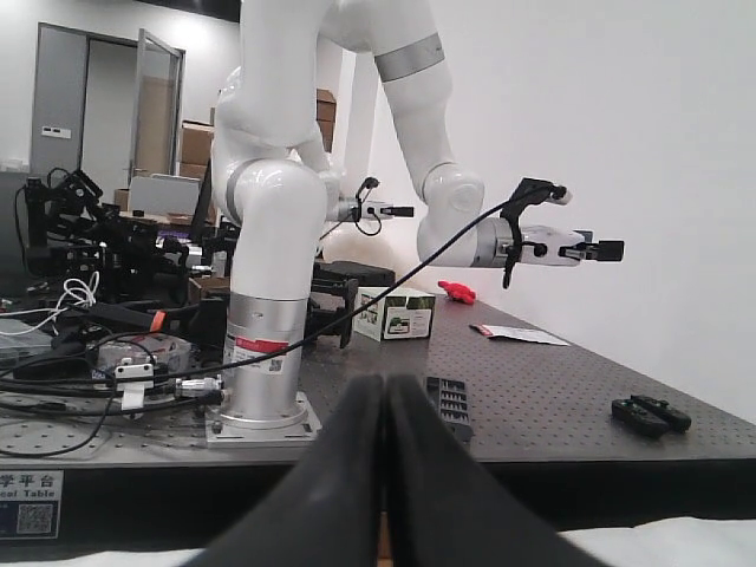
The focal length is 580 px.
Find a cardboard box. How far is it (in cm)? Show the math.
Pixel: (197, 135)
Edges: (193, 163), (199, 123)
Size in the image = √((199 - 193)² + (163 - 123)²) = 40 px
Real size ≈ 29.5 cm
Depth = focal length × real size / size in the image = 580 × 29.5 / 40 = 427.8 cm
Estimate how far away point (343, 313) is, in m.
1.060
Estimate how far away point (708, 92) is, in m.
1.089
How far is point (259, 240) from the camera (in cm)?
66.5
